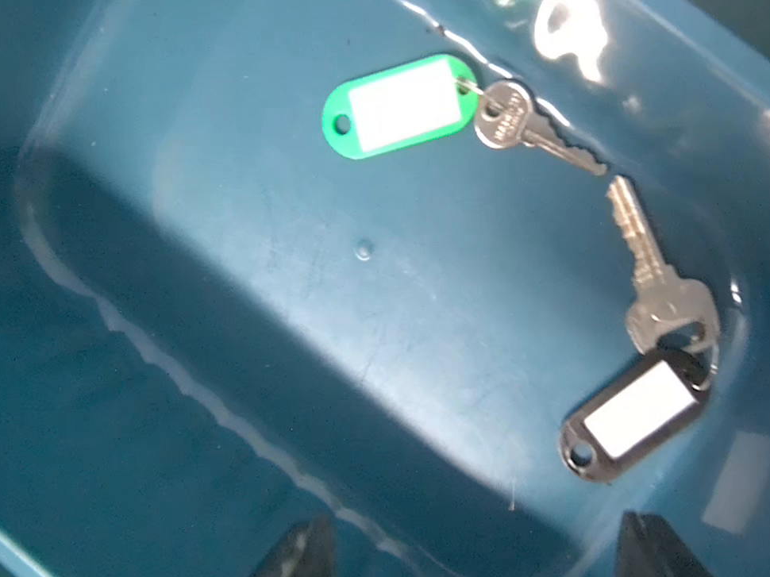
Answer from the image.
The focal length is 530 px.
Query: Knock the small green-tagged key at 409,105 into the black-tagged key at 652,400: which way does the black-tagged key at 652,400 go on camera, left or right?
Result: right
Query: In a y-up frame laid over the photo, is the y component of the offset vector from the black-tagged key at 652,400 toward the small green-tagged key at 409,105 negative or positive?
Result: positive
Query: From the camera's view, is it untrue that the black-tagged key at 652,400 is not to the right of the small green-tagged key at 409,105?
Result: yes
